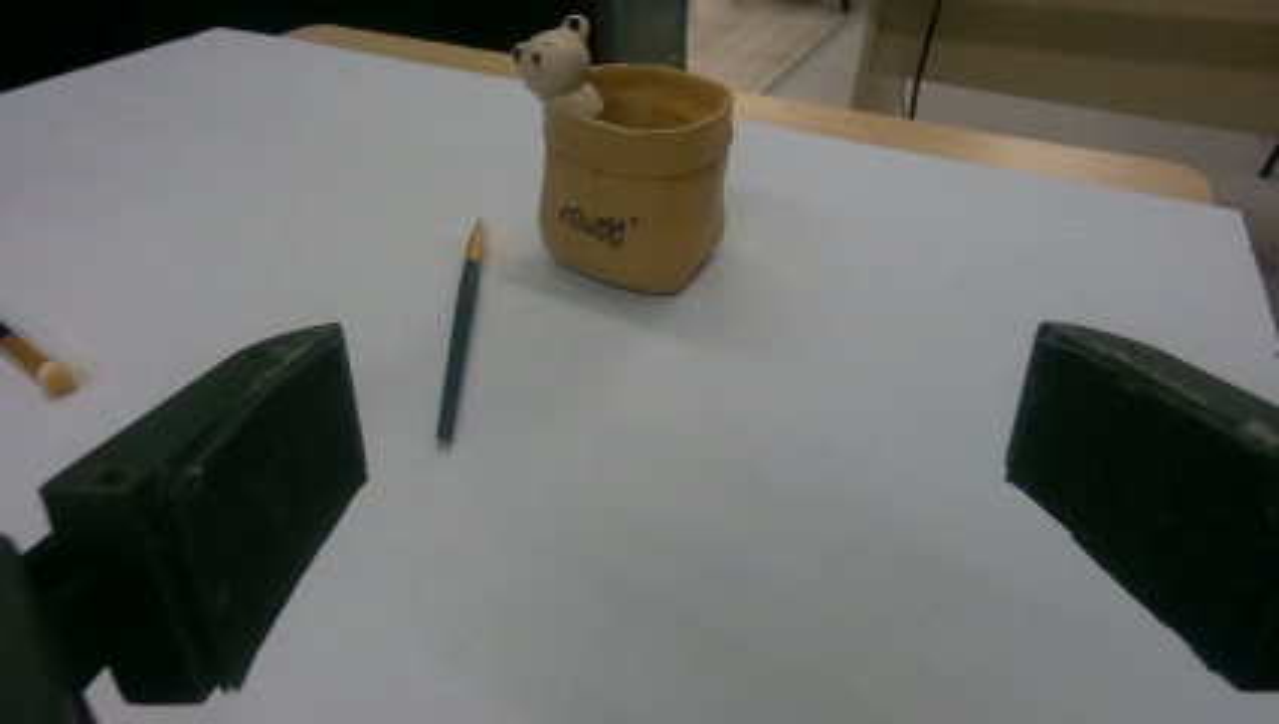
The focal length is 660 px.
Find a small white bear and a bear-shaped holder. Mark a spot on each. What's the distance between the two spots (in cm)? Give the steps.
Small white bear: pixel (553, 58), depth: about 24.5 cm
Bear-shaped holder: pixel (637, 161), depth: about 25.1 cm
Gap in the image plane: about 4.9 cm
Depth gap = 25.1 - 24.5 = 0.6 cm
Distance = sqrt(gap in the image plane^2 + depth gap^2) = sqrt(4.9^2 + 0.6^2) = 4.9 cm
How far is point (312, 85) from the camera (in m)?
0.495
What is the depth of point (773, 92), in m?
2.254
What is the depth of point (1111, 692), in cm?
16.3
